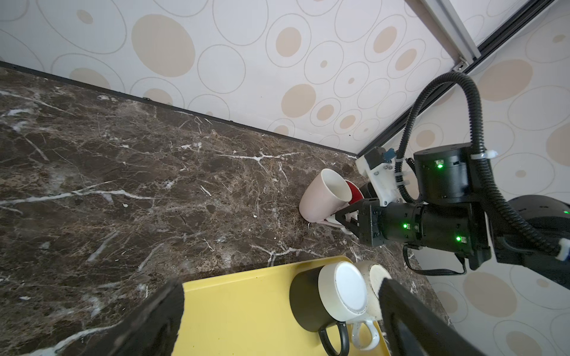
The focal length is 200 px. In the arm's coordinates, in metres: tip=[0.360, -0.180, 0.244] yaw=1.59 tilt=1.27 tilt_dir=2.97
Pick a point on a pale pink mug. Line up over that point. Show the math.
Pale pink mug: pixel (320, 200)
Spot straight below the gripper: (181, 346)
Error right in the picture: about 0.182 m
Error up in the picture: about 0.218 m
Picture right, in the arm's axes = (cos(yaw), sin(yaw)) = (cos(1.59), sin(1.59)) = (-0.019, 1.000)
Picture up, in the arm's axes = (-sin(yaw), cos(yaw)) = (-1.000, -0.019)
Move = error right * picture right + error up * picture up = 0.182 * (-0.019, 1.000) + 0.218 * (-1.000, -0.019) = (-0.221, 0.178) m
Goal = tip + move = (0.360, -0.180) + (-0.221, 0.178) = (0.139, -0.002) m
Distance to move = sqrt((-0.221)^2 + 0.178^2) = 0.284 m
Lined up before the move (within 0.02 m)? 0.284 >= 0.02, so no
